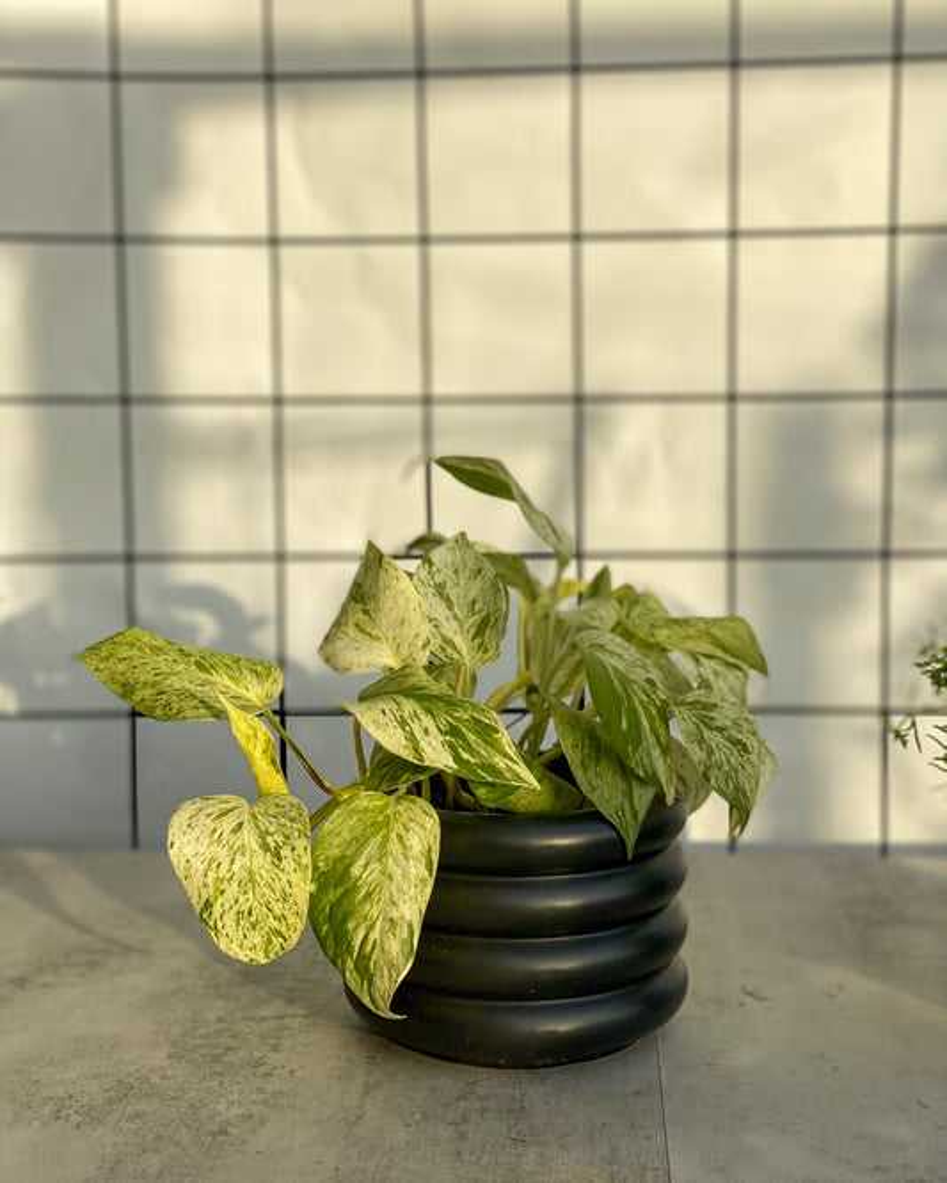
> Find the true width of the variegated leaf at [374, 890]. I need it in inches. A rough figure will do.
2 in.
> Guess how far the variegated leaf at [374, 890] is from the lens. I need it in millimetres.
682 mm.
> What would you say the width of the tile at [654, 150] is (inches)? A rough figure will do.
4 in.
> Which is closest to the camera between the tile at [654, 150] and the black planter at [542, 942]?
The black planter.
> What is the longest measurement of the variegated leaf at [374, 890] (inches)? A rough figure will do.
3 in.
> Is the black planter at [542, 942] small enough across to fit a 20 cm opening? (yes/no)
Yes.
